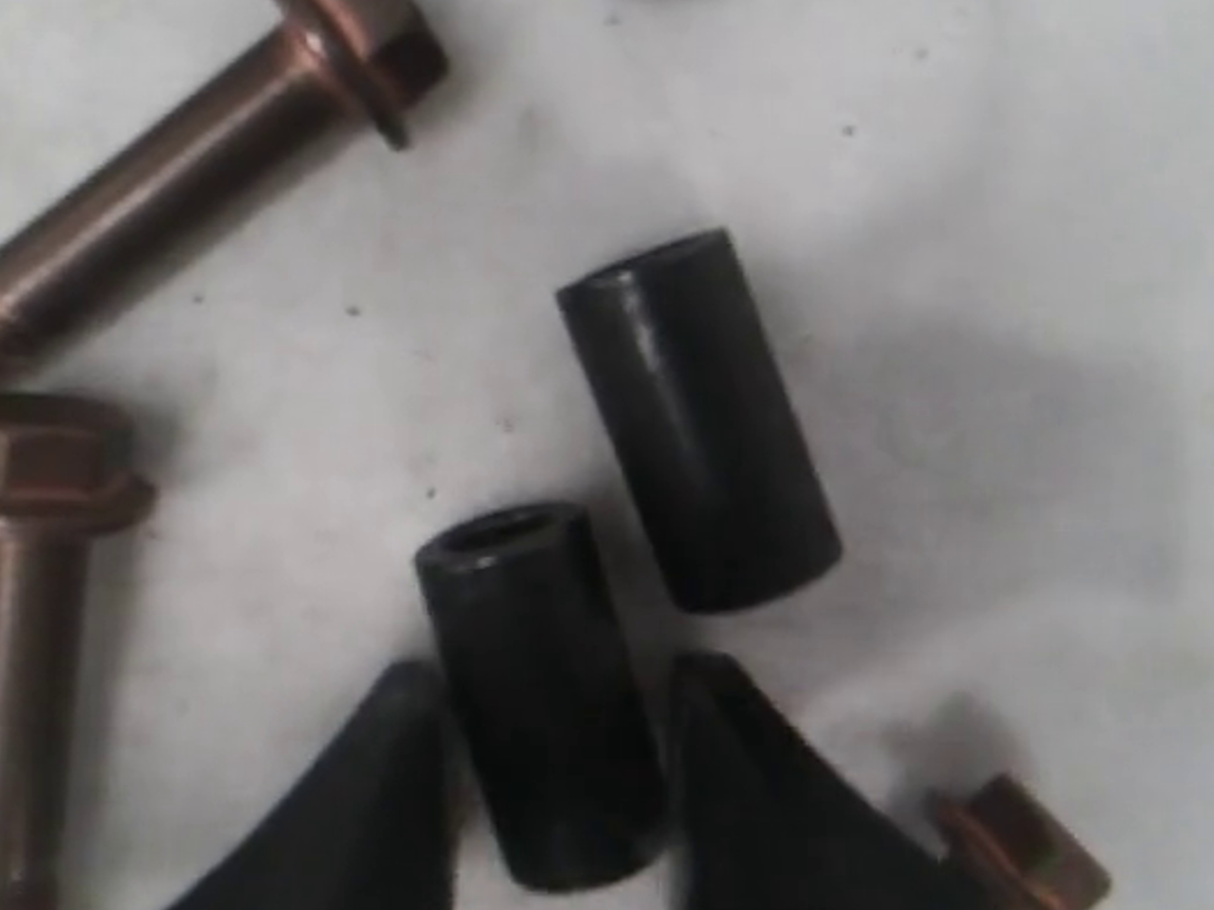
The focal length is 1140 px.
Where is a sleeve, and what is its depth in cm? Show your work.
Pixel: (528, 711)
Edges: (492, 515), (601, 884)
Size in the image = sqrt((601 - 492)^2 + (884 - 515)^2) = 385 px
Real size: about 3.6 cm
Depth = focal length * real size / size in the image = 1140 * 3.6 / 385 = 10.7 cm
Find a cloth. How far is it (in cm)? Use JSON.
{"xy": [1013, 261], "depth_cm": 12.3}
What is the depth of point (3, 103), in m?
0.107
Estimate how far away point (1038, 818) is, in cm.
11.8
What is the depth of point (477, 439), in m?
0.118
